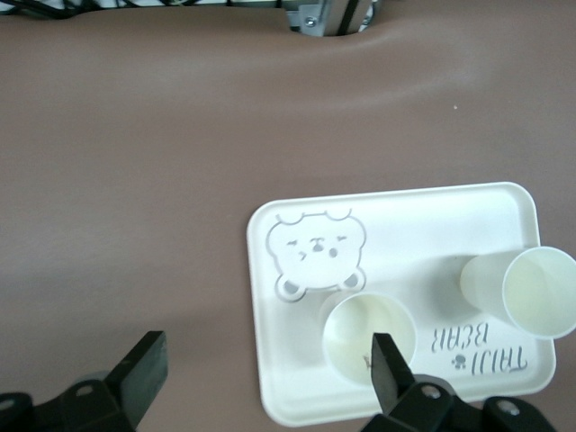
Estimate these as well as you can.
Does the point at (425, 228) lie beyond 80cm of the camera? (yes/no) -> No.
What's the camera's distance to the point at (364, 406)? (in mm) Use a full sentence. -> In camera coordinates, the point at (364, 406) has a depth of 350mm.
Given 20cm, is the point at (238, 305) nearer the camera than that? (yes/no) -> No.
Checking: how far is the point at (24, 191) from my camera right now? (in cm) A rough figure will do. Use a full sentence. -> In this image, the depth of the point at (24, 191) is roughly 34cm.
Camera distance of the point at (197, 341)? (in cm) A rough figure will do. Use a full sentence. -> The point at (197, 341) is at a depth of 35cm.
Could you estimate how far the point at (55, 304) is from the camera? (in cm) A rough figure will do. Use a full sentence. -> The point at (55, 304) sits 34cm from the camera.
